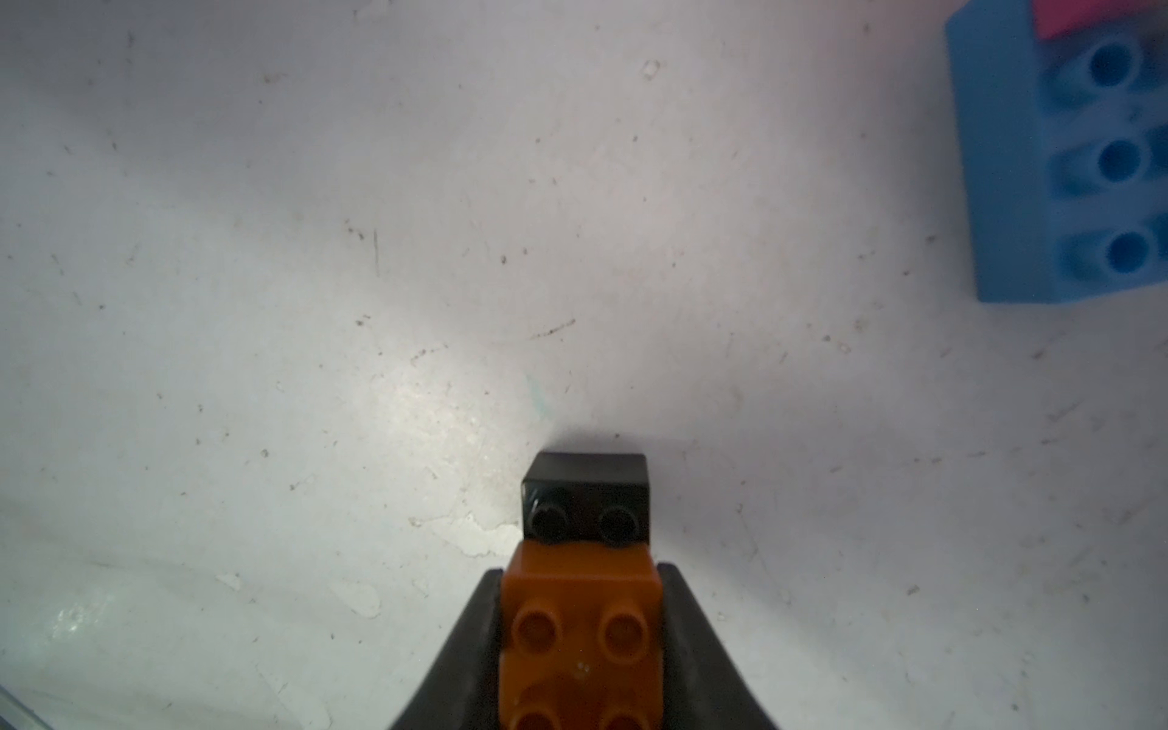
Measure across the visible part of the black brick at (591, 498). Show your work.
Physical span: about 3.0 cm
Edge pixels: (521, 497), (649, 500)
Span in pixels = sqrt((649 - 521)^2 + (500 - 497)^2) = 128 px
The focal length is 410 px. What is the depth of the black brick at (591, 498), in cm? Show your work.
Depth = focal length * physical span / span in pixels = 410 * 3.0 / 128 = 9.6 cm
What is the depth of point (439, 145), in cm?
11.4
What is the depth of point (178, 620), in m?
0.14
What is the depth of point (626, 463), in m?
0.11
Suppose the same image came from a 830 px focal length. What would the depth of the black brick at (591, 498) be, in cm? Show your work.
Depth = focal length * physical span / span in pixels = 830 * 3.0 / 128 = 19.5 cm
